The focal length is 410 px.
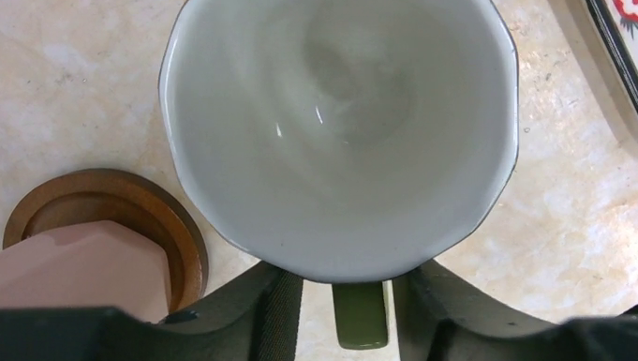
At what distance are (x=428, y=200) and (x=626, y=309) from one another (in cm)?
22.4

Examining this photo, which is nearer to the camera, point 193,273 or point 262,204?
point 262,204

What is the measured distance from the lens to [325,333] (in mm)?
246

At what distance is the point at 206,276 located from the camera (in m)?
0.236

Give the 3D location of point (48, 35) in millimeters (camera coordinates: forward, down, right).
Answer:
(210, -72, -134)

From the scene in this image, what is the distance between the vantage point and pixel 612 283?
0.227 metres

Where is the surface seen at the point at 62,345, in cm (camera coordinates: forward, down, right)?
(3.4, 1.3, -2.1)

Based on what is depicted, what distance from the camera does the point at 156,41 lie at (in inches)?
8.19

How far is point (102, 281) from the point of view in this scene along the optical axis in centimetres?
16.7

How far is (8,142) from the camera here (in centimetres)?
22.6

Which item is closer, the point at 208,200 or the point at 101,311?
the point at 101,311

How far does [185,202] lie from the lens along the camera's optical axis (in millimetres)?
229

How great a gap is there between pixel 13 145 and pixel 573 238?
313 millimetres

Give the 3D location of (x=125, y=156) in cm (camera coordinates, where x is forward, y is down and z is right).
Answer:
(22.4, -1.3, -10.4)

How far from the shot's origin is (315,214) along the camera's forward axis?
10.2 cm

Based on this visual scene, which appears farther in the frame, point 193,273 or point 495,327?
point 193,273

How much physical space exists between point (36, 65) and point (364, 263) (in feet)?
0.691

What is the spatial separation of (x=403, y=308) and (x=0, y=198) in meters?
0.236

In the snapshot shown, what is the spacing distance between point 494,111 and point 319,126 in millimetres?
53

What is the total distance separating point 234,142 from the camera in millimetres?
103

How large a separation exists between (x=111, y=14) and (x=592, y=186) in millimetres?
267

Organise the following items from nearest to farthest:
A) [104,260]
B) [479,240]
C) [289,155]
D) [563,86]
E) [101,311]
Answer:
[101,311] < [289,155] < [104,260] < [563,86] < [479,240]

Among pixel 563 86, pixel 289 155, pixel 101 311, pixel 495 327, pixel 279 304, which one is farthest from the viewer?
pixel 563 86
